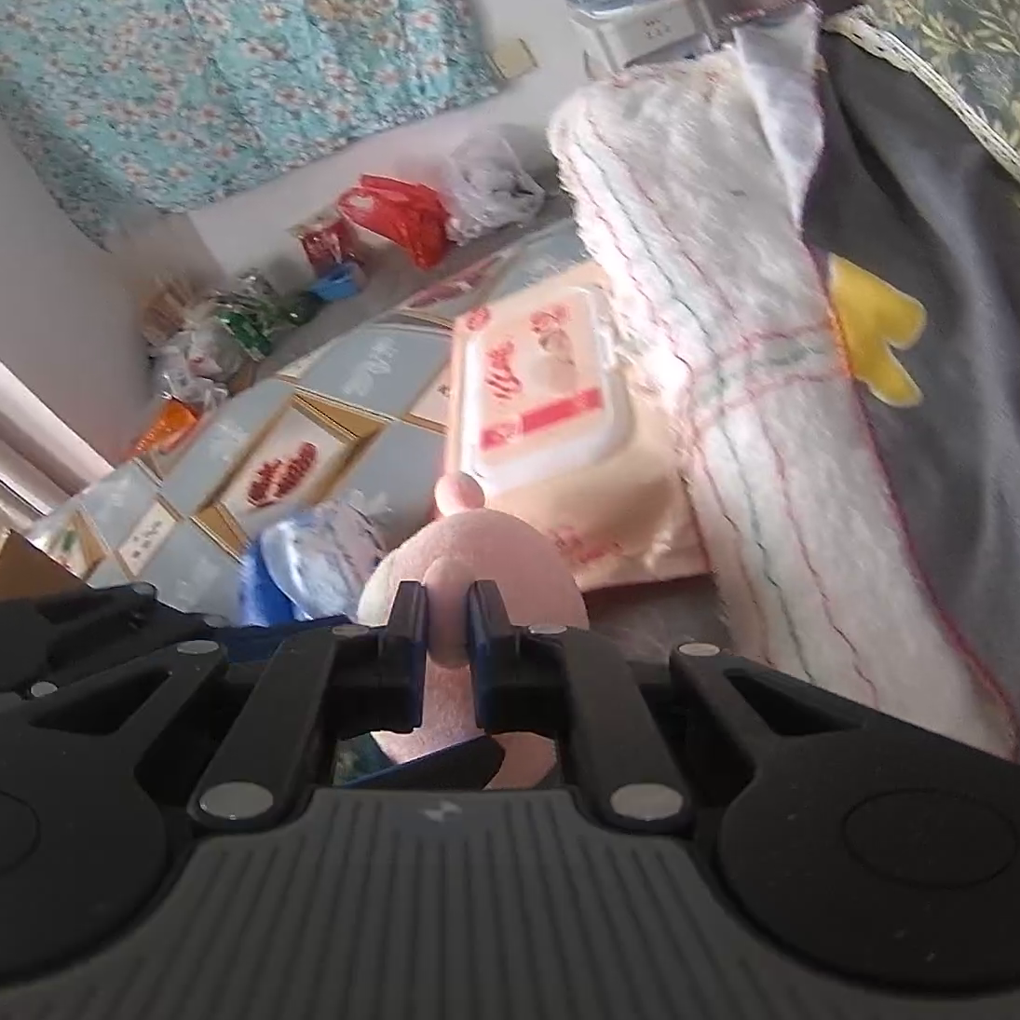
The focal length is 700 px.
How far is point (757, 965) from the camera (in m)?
0.039
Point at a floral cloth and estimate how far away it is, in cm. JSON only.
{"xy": [176, 35], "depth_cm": 143.1}
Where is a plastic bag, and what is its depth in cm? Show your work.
Pixel: (403, 212)
Edge pixels: (384, 237), (421, 184)
Size in the image = √((421 - 384)² + (237 - 184)²) = 65 px
True size ≈ 16.1 cm
Distance from the camera = focal length × true size / size in the image = 700 × 16.1 / 65 = 173.4 cm
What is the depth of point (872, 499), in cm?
17.0
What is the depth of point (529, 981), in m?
0.040
